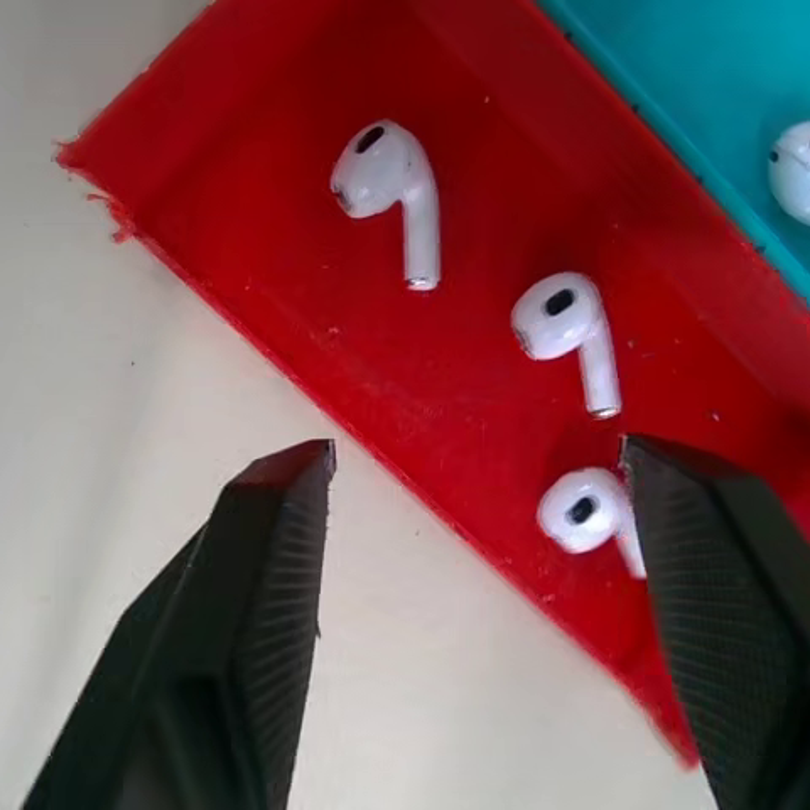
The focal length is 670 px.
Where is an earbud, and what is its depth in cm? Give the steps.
Location: (382, 169)
Edge pixels: (352, 141), (439, 244)
Span in the image = √((439 − 352)² + (244 − 141)²) = 135 px
Real span ≈ 3.2 cm
Depth = focal length × real span ÷ span in the image = 670 × 3.2 ÷ 135 = 15.9 cm
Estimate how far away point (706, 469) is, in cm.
8.1
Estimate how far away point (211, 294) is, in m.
0.164
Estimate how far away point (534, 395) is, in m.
0.186
